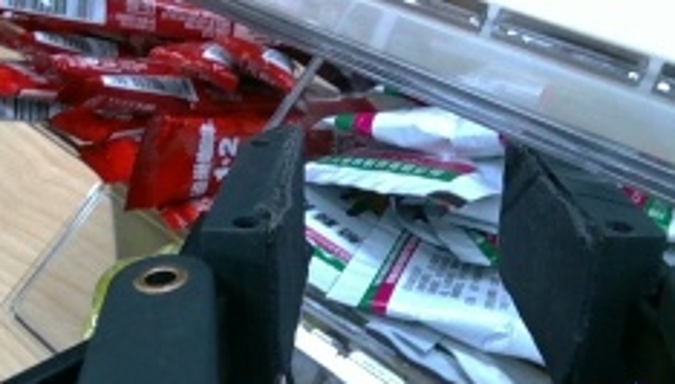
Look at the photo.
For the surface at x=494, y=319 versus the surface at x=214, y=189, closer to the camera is the surface at x=494, y=319.
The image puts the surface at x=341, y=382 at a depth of 10.7 inches.
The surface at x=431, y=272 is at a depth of 6.6 inches.
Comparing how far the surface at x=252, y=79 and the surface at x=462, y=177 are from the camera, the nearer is the surface at x=462, y=177.
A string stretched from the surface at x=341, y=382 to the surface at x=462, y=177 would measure 5.5 inches.
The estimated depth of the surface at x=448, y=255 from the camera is 7.1 inches.
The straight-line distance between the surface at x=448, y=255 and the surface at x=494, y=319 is 1.3 inches.
